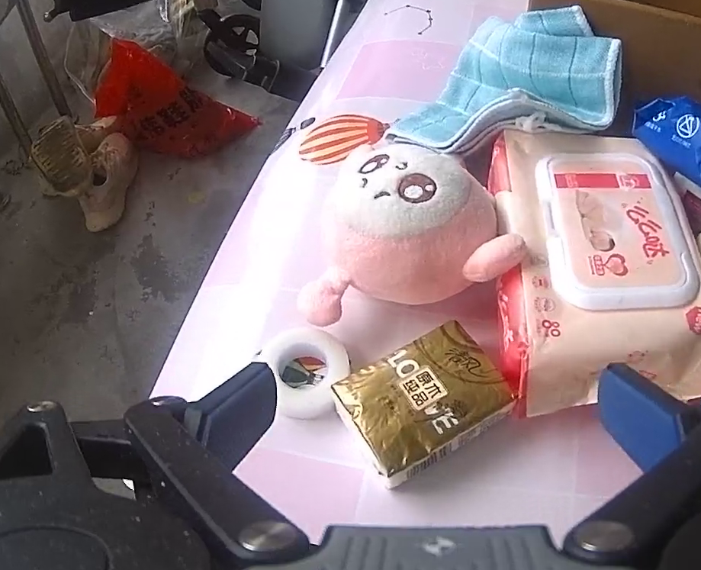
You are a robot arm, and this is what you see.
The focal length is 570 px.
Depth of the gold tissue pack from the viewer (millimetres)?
255 mm
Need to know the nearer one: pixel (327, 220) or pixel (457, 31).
Pixel (327, 220)
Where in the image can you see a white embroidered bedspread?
I can't see the white embroidered bedspread here.
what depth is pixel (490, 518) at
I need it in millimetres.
247 mm
